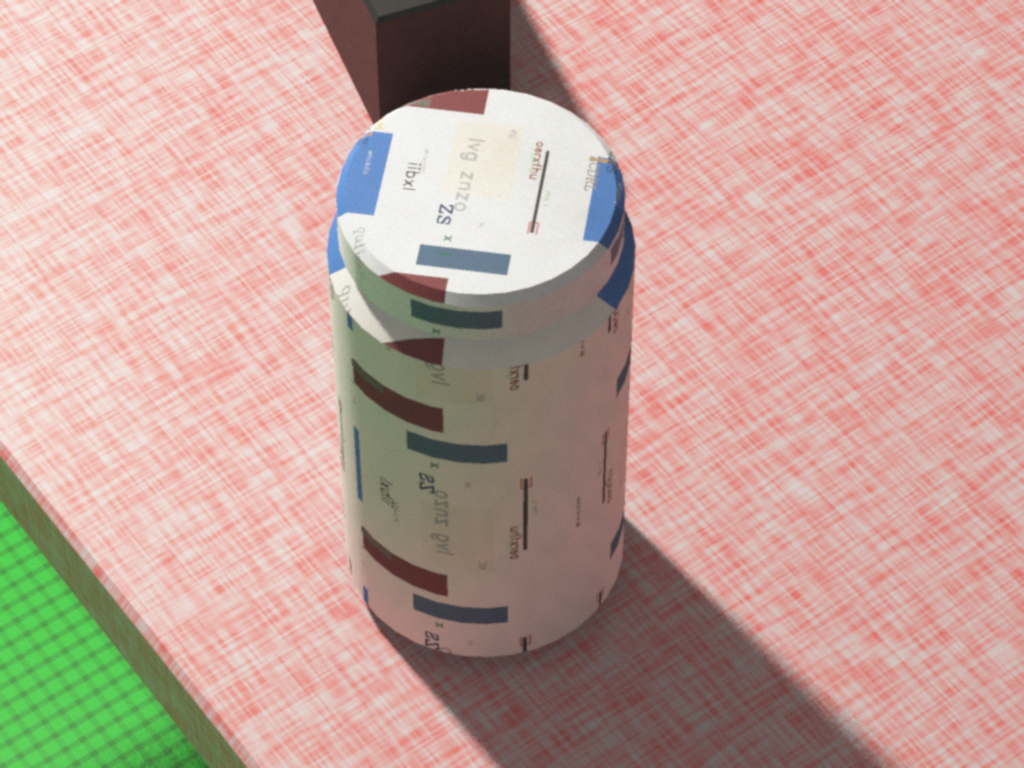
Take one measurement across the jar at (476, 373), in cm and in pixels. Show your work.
Real size: about 6.7 cm
Edge pixels: (334, 373), (629, 373)
Size in the image = 629 - 334 = 295 px
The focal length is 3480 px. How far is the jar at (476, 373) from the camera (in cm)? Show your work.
Depth = focal length * real size / size in the image = 3480 * 6.7 / 295 = 79.0 cm
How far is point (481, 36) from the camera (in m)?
0.935
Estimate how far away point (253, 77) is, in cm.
96.8
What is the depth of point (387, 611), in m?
0.843
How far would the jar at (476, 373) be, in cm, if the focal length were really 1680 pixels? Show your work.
Depth = focal length * real size / size in the image = 1680 * 6.7 / 295 = 38.2 cm
